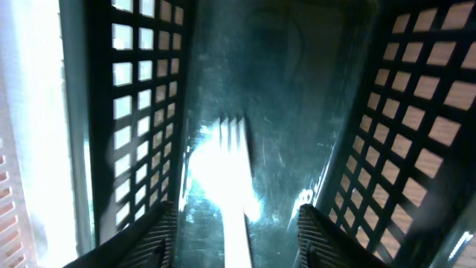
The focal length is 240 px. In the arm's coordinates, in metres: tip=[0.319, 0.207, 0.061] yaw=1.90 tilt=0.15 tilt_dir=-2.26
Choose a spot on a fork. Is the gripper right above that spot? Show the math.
Fork: at (232, 155)
Where the gripper would land: (244, 154)
Offset right in the image: about -0.008 m
Offset up in the image: about -0.002 m
Image right, in the arm's axes = (cos(yaw), sin(yaw)) = (cos(1.90), sin(1.90)) = (-0.323, 0.946)
Image up, in the arm's axes = (-sin(yaw), cos(yaw)) = (-0.946, -0.323)
Move = offset right * image right + offset up * image up = -0.008 * (-0.323, 0.946) + (-0.002) * (-0.946, -0.323) = (0.004, -0.007) m
Target = tip + move = (0.319, 0.207) + (0.004, -0.007) = (0.323, 0.200) m
Length of the move = sqrt(0.004^2 + (-0.007)^2) = 0.008 m
Lined up (within 0.02 m)? 0.008 < 0.02, so yes
